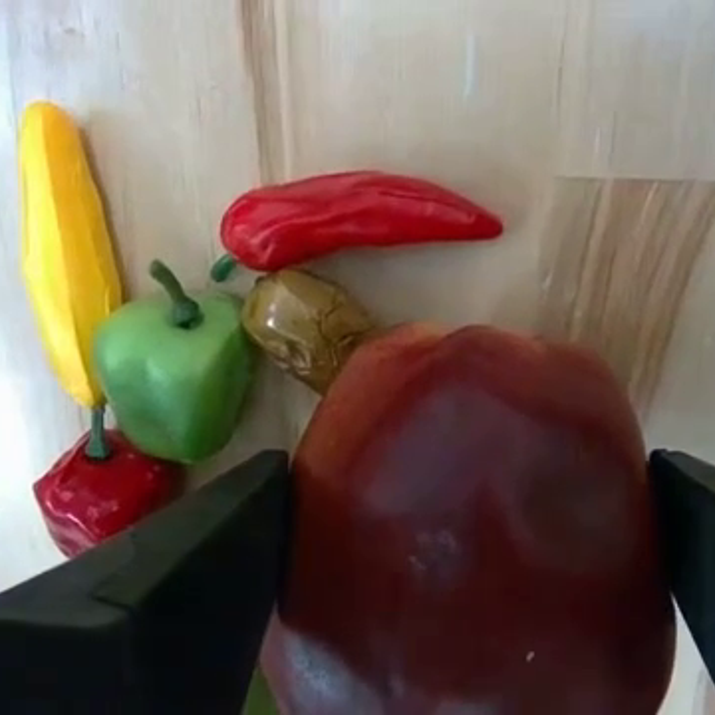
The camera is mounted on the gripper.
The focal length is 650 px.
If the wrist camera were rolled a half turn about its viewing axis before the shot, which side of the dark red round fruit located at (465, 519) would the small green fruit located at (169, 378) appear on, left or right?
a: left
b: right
b
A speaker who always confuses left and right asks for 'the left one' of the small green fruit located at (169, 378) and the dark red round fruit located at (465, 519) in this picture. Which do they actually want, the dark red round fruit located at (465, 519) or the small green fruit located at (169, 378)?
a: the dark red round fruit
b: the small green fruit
a
